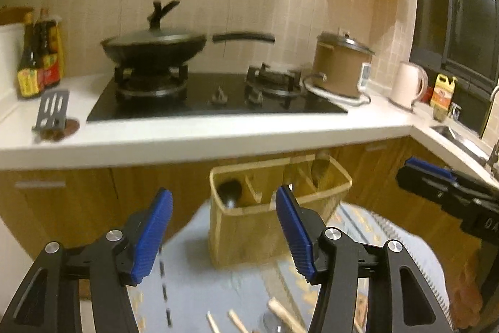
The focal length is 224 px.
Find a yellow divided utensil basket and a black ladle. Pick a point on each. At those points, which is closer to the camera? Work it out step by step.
Yellow divided utensil basket: pixel (243, 237), depth ≈ 24.7 cm
Black ladle: pixel (231, 192), depth ≈ 27.3 cm
Comparison: 24.7 < 27.3
Answer: yellow divided utensil basket
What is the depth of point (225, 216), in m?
0.22
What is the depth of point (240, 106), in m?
0.54
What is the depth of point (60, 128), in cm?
31.9
